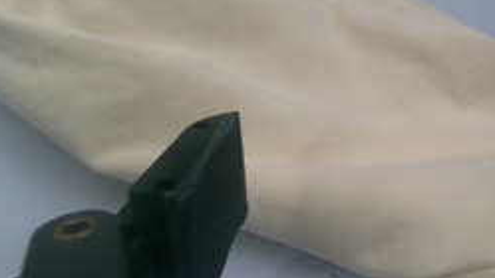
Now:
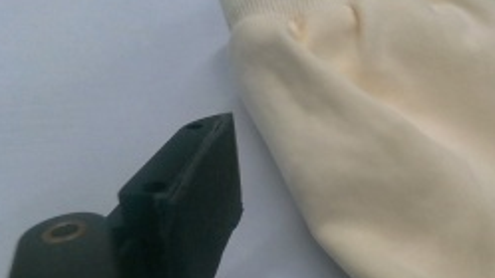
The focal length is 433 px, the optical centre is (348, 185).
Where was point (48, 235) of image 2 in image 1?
on the gripper
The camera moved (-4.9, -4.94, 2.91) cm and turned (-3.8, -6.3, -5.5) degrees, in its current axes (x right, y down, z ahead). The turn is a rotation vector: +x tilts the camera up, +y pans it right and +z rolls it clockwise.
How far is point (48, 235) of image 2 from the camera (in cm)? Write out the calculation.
Same point in image 1: it moves with the camera, so can't triangulate
Depth by eye: about 7.3 cm
